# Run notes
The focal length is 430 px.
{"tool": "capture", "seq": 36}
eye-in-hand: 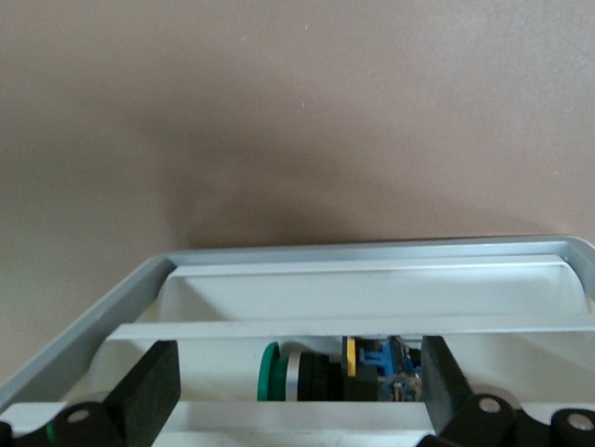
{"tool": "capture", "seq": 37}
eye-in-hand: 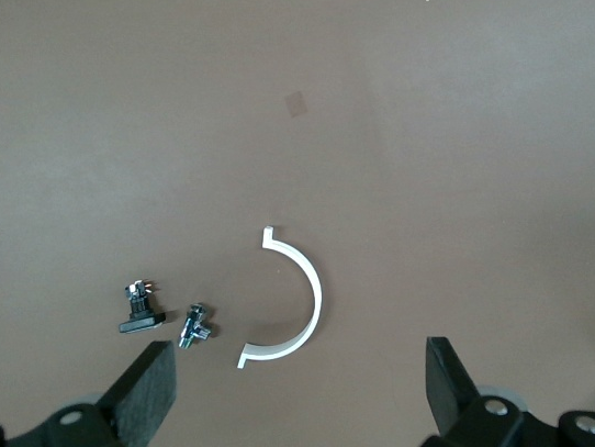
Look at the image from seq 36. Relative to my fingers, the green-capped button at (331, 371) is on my right.
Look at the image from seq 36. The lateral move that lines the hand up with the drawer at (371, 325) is three centimetres right.
